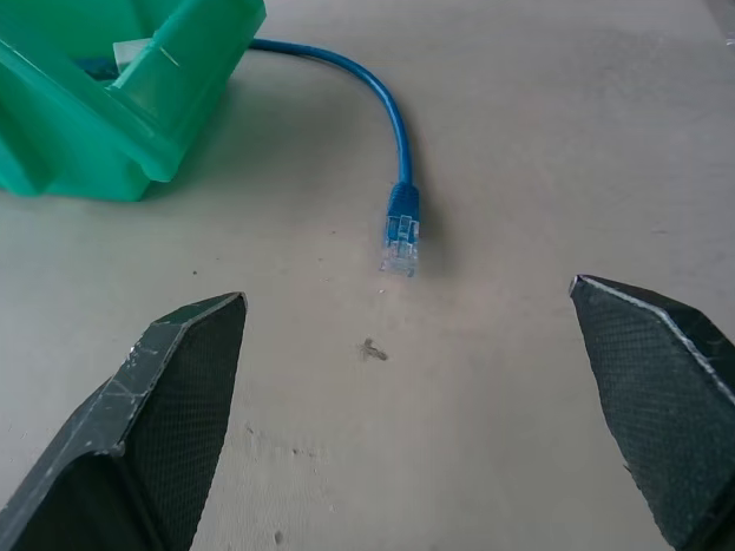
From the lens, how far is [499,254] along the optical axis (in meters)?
0.154

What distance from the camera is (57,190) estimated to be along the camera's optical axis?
160 millimetres

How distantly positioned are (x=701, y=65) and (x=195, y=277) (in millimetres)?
256

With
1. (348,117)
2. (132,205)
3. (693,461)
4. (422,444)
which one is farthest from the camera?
(348,117)

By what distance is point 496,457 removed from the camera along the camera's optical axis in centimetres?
11.1

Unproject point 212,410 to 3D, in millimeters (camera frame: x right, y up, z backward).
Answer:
(-27, -24, -81)

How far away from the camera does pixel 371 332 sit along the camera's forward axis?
0.447ft

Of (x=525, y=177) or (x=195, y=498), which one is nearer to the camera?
(x=195, y=498)

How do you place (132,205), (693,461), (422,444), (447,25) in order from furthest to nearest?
(447,25)
(132,205)
(422,444)
(693,461)

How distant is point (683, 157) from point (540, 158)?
5.7 centimetres

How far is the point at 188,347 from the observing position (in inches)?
2.85

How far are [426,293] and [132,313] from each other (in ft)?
0.295

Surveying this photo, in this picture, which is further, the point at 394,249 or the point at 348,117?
the point at 348,117

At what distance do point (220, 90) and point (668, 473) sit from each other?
180mm

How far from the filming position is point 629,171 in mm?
179

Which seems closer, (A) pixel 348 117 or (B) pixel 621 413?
(B) pixel 621 413

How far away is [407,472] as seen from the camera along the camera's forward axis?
0.365 feet

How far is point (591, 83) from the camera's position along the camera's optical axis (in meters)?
0.220

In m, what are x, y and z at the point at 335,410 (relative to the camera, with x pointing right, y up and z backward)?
(-0.008, -0.035, -0.121)

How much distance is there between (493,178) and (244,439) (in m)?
0.127

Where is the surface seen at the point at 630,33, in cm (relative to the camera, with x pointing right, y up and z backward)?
(14.2, 13.1, -24.9)

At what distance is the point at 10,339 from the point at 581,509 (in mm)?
159

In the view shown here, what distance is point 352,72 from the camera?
223 mm
